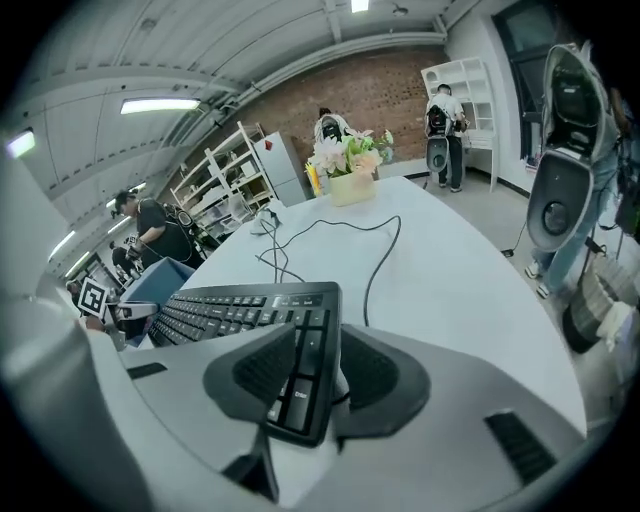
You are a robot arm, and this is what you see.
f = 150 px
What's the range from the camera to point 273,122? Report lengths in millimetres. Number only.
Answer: 2426
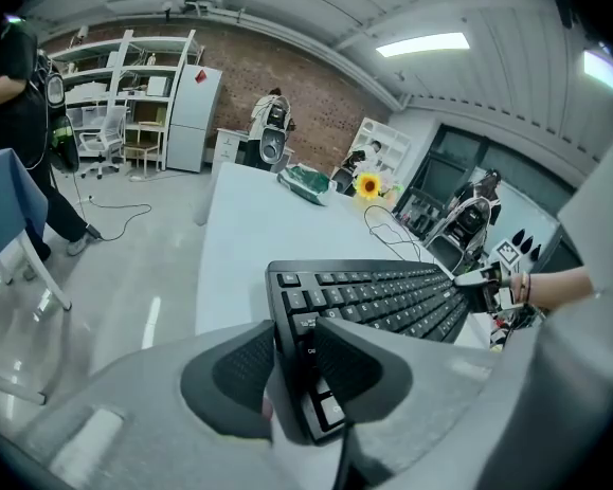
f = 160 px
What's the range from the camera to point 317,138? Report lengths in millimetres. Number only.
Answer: 2883
